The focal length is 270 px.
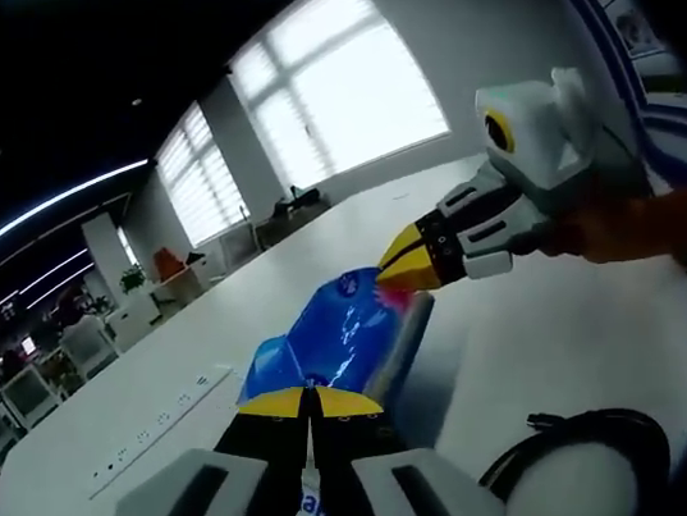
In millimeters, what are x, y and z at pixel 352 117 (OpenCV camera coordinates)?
(100, -1217, 2132)

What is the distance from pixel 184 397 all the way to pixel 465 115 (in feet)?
7.103

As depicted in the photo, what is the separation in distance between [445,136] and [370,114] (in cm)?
66.2

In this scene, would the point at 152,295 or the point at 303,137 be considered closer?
the point at 303,137

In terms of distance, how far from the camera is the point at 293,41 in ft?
6.408

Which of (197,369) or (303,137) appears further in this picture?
(303,137)

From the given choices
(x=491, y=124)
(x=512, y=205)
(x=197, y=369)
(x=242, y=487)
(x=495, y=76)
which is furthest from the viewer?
(x=495, y=76)

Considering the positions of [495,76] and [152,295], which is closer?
[495,76]

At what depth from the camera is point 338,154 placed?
236.5 centimetres

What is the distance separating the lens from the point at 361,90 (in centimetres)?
197.5

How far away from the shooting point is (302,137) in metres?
2.442

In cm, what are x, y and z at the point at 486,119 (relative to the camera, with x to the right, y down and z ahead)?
(9.4, -8.7, 13.9)

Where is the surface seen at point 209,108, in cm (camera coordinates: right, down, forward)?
(-164.2, -190.8, 273.2)

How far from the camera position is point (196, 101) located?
110.99 inches

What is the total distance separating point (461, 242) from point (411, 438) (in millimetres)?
143

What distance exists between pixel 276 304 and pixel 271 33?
9.295 ft

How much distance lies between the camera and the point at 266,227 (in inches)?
102.25

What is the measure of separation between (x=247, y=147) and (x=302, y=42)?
134.4 centimetres

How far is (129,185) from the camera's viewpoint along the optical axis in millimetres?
3934

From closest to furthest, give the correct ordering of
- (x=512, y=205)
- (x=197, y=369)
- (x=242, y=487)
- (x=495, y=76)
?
(x=242, y=487) < (x=512, y=205) < (x=197, y=369) < (x=495, y=76)

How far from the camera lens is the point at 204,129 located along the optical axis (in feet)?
9.790

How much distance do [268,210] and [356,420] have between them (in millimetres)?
3113

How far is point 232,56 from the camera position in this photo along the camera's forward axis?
2.290 metres
